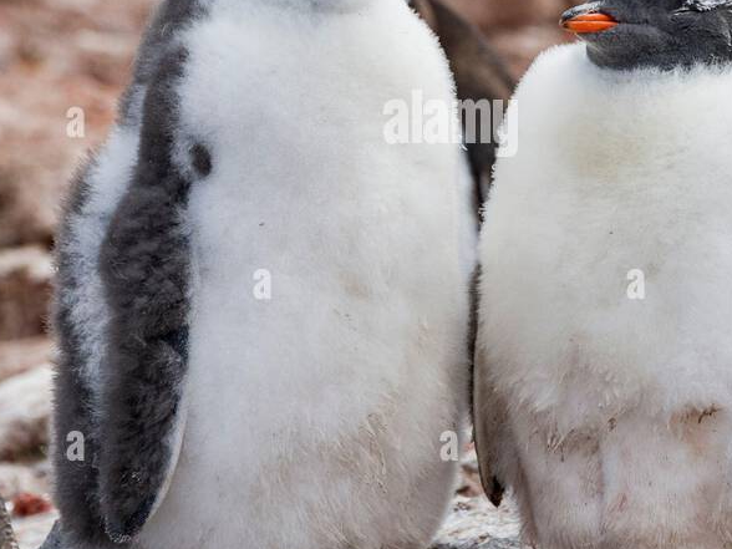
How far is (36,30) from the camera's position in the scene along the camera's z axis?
8164 mm

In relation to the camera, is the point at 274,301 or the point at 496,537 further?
the point at 496,537

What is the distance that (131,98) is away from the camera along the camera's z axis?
3364mm

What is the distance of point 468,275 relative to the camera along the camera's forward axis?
347 centimetres

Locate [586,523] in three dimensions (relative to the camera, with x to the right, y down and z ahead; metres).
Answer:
(0.34, 0.38, 3.30)

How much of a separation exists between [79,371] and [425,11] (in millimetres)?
1595

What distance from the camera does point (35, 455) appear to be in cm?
480

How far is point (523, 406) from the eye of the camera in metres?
3.31

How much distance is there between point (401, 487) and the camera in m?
3.40

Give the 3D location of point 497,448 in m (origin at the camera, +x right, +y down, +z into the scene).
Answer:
(0.21, 0.28, 3.45)

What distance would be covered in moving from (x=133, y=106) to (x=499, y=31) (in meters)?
4.29

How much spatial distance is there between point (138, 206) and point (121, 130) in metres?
0.21

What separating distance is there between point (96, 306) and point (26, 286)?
282 centimetres

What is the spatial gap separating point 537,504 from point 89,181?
0.87 metres

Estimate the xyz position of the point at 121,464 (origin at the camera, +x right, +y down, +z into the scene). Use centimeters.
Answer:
(-36, 28, 322)

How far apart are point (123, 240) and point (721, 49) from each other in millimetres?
938

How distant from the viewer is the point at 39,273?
19.9 ft

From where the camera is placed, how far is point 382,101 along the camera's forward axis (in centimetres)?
326

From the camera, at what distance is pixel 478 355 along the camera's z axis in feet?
11.2
